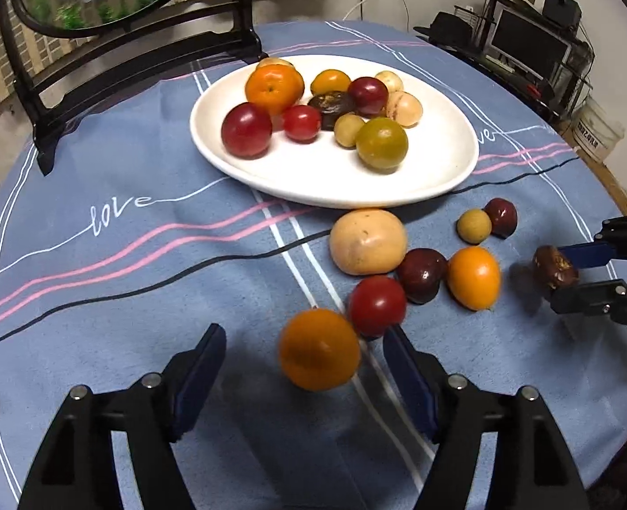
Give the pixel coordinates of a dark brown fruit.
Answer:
[554, 267]

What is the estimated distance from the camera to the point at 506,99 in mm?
321

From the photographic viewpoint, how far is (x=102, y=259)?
15.1cm

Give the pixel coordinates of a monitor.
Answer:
(529, 45)

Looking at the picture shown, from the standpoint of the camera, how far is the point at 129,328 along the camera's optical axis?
12.9 centimetres

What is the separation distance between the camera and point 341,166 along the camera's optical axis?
19.9 cm

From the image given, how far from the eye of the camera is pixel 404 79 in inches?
10.10

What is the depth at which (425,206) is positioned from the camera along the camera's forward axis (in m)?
0.191

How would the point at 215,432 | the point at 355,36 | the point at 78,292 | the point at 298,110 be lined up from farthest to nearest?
the point at 355,36 > the point at 298,110 > the point at 78,292 > the point at 215,432

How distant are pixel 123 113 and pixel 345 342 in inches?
14.36

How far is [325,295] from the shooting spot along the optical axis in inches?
6.05

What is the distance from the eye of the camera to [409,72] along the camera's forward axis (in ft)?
1.029

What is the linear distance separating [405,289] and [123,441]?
18.3 centimetres

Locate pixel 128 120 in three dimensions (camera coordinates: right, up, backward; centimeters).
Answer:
(-22.0, 16.2, -24.0)

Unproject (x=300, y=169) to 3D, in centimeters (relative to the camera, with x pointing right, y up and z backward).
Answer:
(-1.0, 6.3, -19.4)

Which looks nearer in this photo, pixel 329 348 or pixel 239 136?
pixel 329 348

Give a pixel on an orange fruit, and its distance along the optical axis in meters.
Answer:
[319,349], 0.109 meters

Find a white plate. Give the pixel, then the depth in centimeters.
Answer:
(436,174), 19.6 centimeters

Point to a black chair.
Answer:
[38, 107]

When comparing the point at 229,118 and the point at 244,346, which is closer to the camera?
the point at 244,346

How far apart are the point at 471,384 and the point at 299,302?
0.330 ft

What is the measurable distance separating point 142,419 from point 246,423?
0.073m
